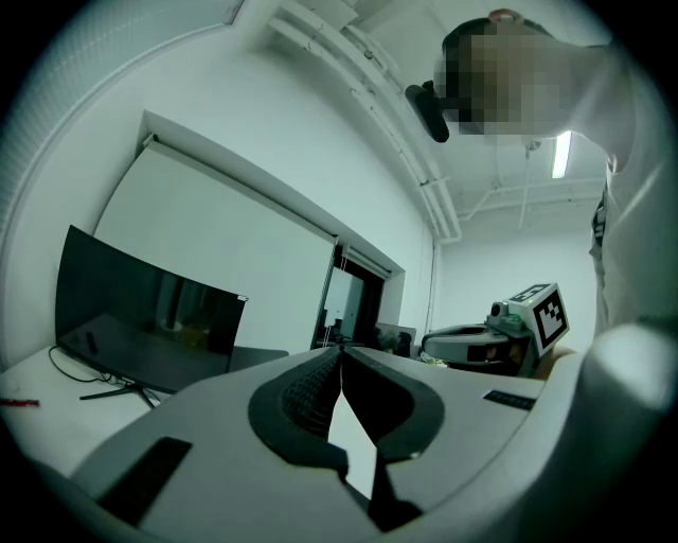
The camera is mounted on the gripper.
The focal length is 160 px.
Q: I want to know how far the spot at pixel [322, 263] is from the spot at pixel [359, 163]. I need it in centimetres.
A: ~94.4 cm
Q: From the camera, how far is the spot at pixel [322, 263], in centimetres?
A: It's 112.1 cm away.
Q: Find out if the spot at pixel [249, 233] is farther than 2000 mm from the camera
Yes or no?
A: no
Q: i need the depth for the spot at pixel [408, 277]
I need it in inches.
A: About 68.5 in.
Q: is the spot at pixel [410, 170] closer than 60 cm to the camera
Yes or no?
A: no
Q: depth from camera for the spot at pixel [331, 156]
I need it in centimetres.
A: 101.6 cm.
